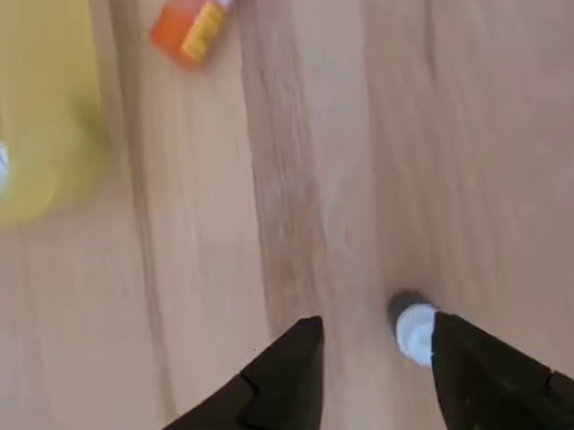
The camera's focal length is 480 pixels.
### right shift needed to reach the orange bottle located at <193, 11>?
No

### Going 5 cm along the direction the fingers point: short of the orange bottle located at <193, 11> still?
Yes

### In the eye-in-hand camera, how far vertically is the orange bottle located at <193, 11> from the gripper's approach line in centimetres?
Move 7.6 cm up.

